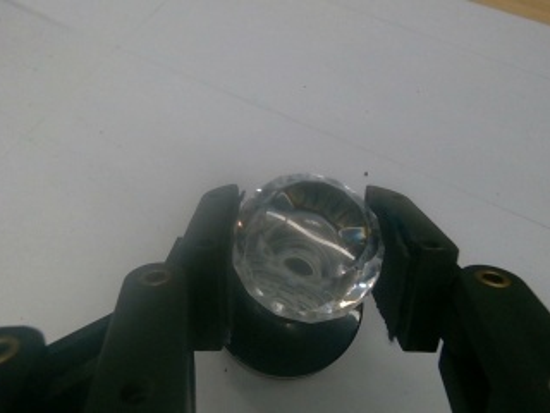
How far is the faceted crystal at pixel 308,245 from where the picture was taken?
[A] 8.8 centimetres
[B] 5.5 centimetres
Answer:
[A]
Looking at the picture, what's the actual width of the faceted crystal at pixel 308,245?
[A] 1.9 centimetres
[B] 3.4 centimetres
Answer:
[B]
